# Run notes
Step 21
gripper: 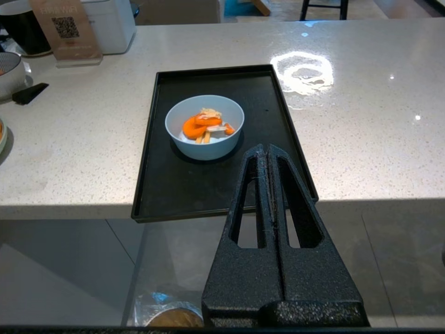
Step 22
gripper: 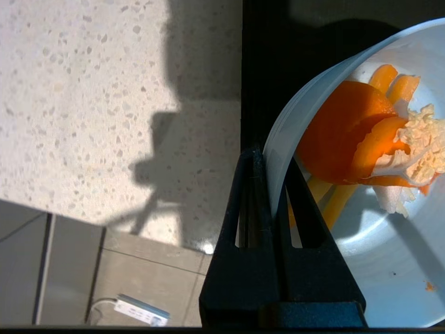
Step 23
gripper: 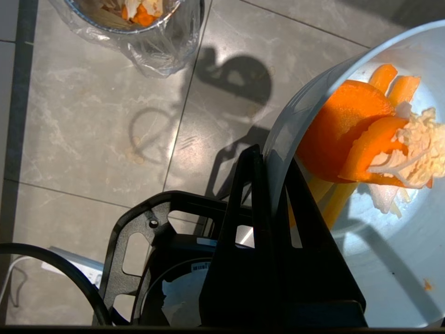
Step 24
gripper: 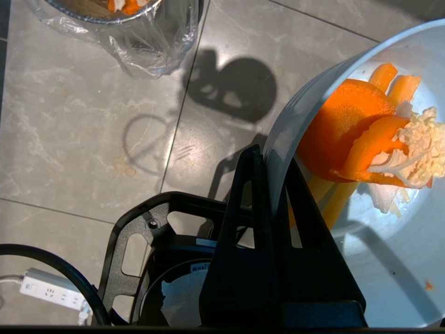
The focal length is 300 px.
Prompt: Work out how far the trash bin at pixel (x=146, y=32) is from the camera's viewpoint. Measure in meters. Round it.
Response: 0.39 metres

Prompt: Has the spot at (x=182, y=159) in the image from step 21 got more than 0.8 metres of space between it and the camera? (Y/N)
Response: N

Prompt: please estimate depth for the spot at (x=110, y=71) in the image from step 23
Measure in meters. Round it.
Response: 0.76 metres

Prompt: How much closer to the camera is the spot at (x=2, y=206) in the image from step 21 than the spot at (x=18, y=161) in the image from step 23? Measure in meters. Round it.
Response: 0.36 metres

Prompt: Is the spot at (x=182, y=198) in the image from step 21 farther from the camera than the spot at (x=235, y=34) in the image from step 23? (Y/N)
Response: N

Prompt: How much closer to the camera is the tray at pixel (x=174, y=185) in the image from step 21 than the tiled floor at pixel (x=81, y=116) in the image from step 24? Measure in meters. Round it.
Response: 0.25 metres

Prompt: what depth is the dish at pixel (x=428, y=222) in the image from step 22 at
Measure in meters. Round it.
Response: 0.17 metres

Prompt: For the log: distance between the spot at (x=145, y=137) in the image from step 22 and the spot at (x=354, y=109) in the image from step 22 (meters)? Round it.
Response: 0.13 metres

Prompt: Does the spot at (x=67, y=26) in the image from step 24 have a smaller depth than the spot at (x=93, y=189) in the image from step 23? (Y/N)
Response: Y

